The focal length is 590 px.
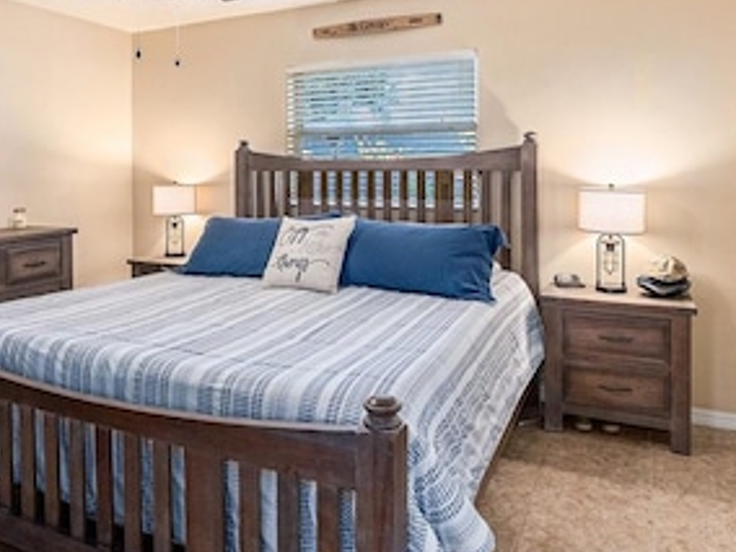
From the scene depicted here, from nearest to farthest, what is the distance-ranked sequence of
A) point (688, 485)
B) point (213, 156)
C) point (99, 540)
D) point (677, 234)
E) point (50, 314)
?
point (99, 540)
point (50, 314)
point (688, 485)
point (677, 234)
point (213, 156)

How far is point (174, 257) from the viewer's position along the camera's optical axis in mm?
4529

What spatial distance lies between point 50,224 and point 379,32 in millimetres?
2756

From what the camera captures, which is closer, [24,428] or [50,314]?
[24,428]

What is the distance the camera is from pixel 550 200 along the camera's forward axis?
358 cm

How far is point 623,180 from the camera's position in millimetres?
3413

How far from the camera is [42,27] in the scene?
12.9 ft

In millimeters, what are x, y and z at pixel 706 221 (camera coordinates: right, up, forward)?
(1812, 333, 3314)

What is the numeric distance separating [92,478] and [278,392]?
75cm

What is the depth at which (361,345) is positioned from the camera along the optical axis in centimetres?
208

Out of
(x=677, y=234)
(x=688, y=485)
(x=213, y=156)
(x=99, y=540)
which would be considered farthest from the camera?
(x=213, y=156)

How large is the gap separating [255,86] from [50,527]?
322 cm

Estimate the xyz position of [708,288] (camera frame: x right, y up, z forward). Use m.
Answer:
(1.83, -0.03, 3.38)

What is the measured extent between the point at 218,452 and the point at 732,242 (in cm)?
294

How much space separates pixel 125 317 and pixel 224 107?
8.35 ft

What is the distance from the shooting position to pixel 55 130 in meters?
4.17

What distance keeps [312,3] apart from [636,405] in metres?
3.19

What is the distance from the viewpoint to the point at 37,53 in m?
3.93

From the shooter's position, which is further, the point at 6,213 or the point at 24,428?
the point at 6,213

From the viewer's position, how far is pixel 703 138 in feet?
10.6

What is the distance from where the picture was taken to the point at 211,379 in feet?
5.71

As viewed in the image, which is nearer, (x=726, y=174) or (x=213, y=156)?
(x=726, y=174)

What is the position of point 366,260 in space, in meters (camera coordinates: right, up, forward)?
(-0.02, 0.11, 3.13)
